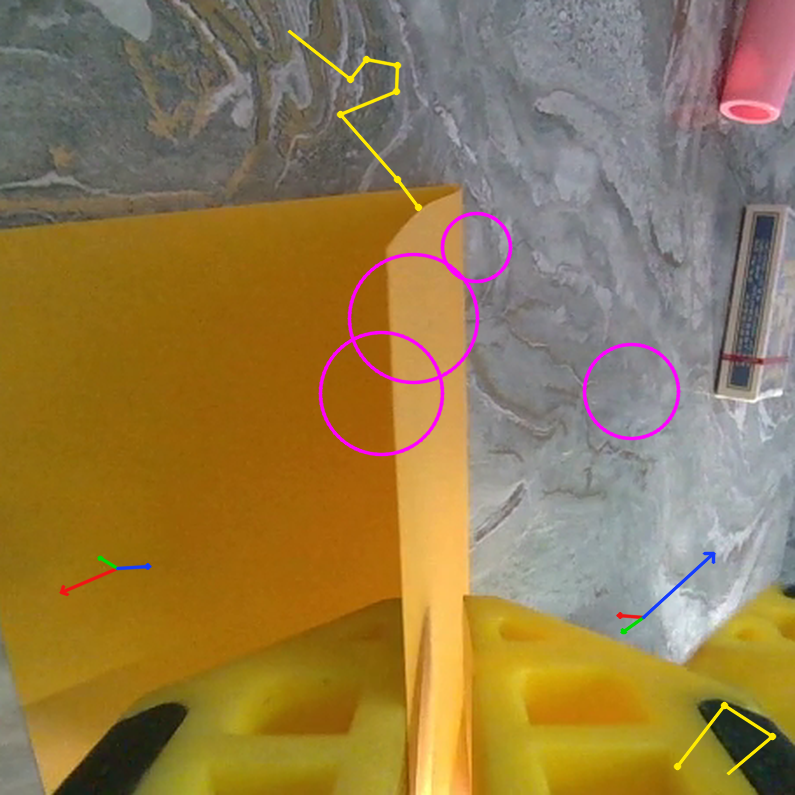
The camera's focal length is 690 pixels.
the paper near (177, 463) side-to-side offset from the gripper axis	3.6 cm to the left
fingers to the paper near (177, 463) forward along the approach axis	0.9 cm
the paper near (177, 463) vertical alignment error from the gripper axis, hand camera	2.1 cm up
